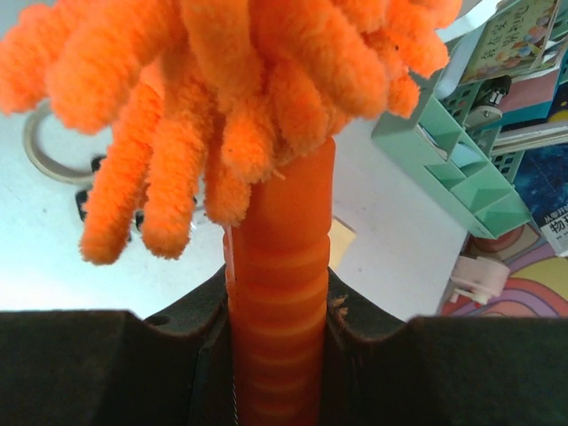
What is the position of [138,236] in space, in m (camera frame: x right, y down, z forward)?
(-0.171, 0.023, 0.414)

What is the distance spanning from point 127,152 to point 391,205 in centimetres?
57.4

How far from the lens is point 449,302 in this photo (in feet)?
2.298

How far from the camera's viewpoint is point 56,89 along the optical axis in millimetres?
49

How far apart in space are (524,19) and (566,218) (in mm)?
297

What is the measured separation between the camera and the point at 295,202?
0.239ft

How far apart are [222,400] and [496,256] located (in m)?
0.767

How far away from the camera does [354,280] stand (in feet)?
1.861

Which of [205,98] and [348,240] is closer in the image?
[205,98]

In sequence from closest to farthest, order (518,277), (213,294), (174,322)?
1. (174,322)
2. (213,294)
3. (518,277)

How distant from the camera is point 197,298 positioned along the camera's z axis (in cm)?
9.3

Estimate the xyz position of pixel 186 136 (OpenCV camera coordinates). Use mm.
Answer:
(-17, -14, 61)

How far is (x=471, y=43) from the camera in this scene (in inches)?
20.93

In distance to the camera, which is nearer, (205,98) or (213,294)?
(205,98)

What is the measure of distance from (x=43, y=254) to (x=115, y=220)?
38.6 centimetres

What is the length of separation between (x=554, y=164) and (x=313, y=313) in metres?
0.662

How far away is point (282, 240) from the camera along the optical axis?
7.6cm

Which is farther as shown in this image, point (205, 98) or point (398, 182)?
point (398, 182)

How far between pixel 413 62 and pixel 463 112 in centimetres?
54.5

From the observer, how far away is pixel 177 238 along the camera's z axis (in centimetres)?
6.1

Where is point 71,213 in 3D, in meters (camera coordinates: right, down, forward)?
(-0.232, -0.004, 0.383)

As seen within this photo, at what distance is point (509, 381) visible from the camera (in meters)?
0.032

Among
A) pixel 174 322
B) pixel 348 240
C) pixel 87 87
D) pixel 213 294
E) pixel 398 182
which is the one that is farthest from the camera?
pixel 398 182
